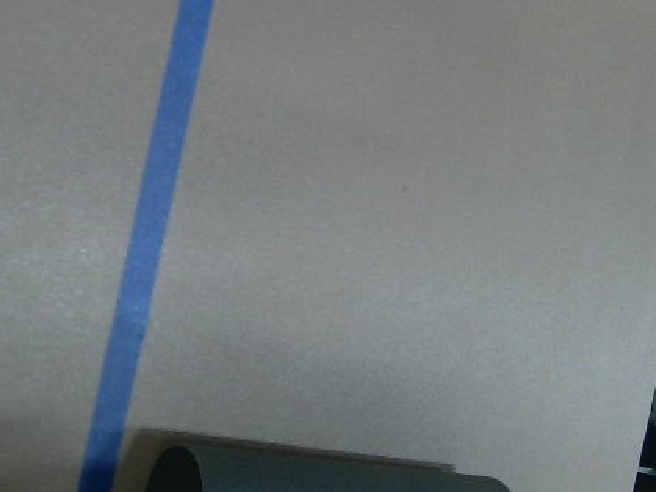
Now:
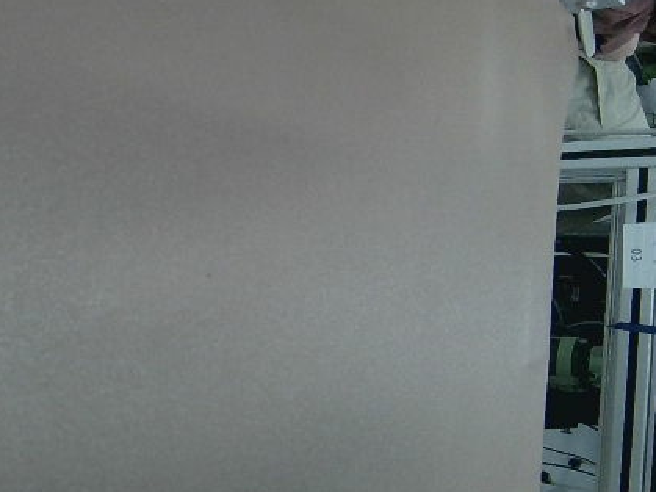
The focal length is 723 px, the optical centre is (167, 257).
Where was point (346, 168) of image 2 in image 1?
[482, 145]
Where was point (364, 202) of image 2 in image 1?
[491, 179]
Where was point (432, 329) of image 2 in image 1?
[534, 308]
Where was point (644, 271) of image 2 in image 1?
out of view
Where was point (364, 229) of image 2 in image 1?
[488, 202]
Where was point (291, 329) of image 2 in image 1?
[421, 275]
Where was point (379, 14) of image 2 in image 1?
[525, 15]
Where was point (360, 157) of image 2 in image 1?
[494, 138]
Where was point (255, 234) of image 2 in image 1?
[404, 185]
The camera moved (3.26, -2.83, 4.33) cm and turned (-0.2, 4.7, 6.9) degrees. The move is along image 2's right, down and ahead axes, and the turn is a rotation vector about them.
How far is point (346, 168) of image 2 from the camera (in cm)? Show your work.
Match in image 1: (482, 145)
Lens distortion: small
Corrected for the turn = (482, 145) rotated by (0.2, -4.7, -6.9) degrees = (399, 113)
Parallax in y = 113 - 168 = -55 px
Pixels from centre = 113 - 257 = -144 px
Depth = (focal length · move down - pixels from centre · move ahead) / parallax = (723 · (-2.83) - (-144) · 4.33) / (-55) = (-2046.09 - (-623.52)) / (-55) = -1422.57 / (-55) = 25.9 cm
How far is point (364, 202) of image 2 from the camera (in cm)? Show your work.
Match in image 1: (491, 179)
Lens distortion: small
Corrected for the turn = (491, 179) rotated by (0.2, -4.7, -6.9) degrees = (411, 145)
Parallax in y = 145 - 202 = -57 px
Pixels from centre = 145 - 257 = -112 px
Depth = (focal length · move down - pixels from centre · move ahead) / parallax = (723 · (-2.83) - (-112) · 4.33) / (-57) = (-2046.09 - (-484.96)) / (-57) = -1561.13 / (-57) = 27.4 cm
